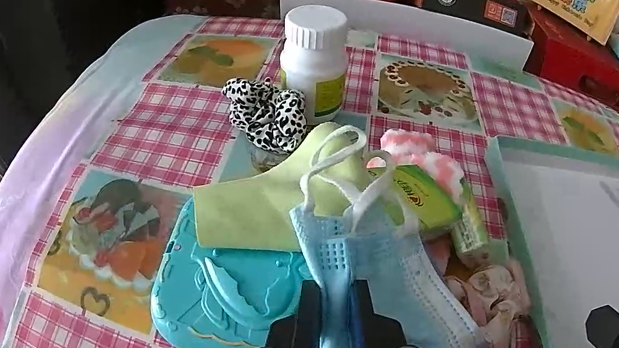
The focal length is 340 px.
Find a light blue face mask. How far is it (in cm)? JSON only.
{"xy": [360, 244], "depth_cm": 13.5}
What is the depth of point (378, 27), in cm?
45.6
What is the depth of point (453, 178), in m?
0.202
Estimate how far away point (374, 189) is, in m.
0.143
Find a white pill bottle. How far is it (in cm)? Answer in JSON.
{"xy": [314, 51], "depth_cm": 24.3}
